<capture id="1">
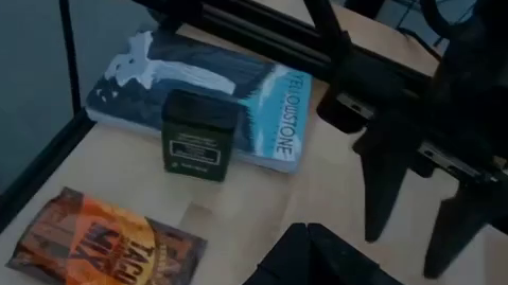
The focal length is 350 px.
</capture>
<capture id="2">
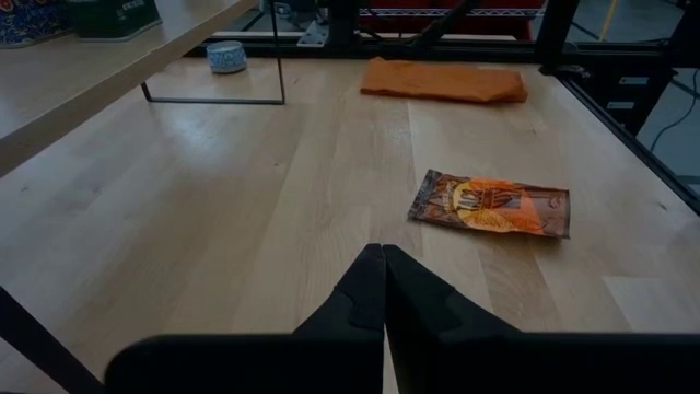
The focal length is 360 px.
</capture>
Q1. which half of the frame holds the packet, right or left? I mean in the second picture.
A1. right

